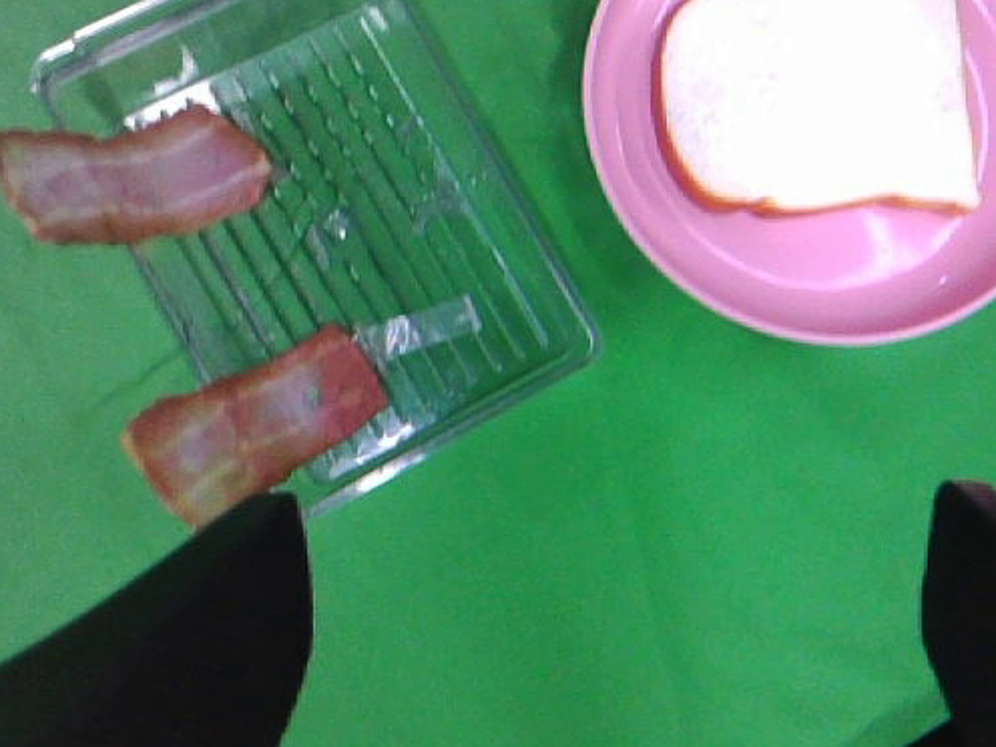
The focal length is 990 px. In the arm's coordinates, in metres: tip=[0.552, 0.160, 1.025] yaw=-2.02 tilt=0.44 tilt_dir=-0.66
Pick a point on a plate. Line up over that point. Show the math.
Plate: pixel (852, 276)
Spot straight below the gripper: (529, 416)
Error right in the picture ~ 0.137 m
Error up in the picture ~ 0.063 m
Picture right, in the arm's axes = (cos(yaw), sin(yaw)) = (cos(-2.02), sin(-2.02)) = (-0.434, -0.901)
Picture up, in the arm's axes = (-sin(yaw), cos(yaw)) = (0.901, -0.434)
Move = error right * picture right + error up * picture up = 0.137 * (-0.434, -0.901) + 0.063 * (0.901, -0.434) = (-0.003, -0.151) m
Goal = tip + move = (0.552, 0.160) + (-0.003, -0.151) = (0.549, 0.009) m
Distance to move = sqrt((-0.003)**2 + (-0.151)**2) = 0.151 m
Lined up to begin with (within 0.02 m)? 0.151 >= 0.02, so no
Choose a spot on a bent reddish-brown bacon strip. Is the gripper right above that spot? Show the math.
Bent reddish-brown bacon strip: pixel (213, 446)
Spot straight below the gripper: (529, 416)
Error right in the picture ~ -0.107 m
Error up in the picture ~ -0.007 m
Picture right, in the arm's axes = (cos(yaw), sin(yaw)) = (cos(-2.02), sin(-2.02)) = (-0.434, -0.901)
Picture up, in the arm's axes = (-sin(yaw), cos(yaw)) = (0.901, -0.434)
Move = error right * picture right + error up * picture up = -0.107 * (-0.434, -0.901) + (-0.007) * (0.901, -0.434) = (0.040, 0.099) m
Goal = tip + move = (0.552, 0.160) + (0.040, 0.099) = (0.592, 0.259) m
Distance to move = sqrt(0.040**2 + 0.099**2) = 0.107 m
Lined up (within 0.02 m)? 0.107 >= 0.02, so no
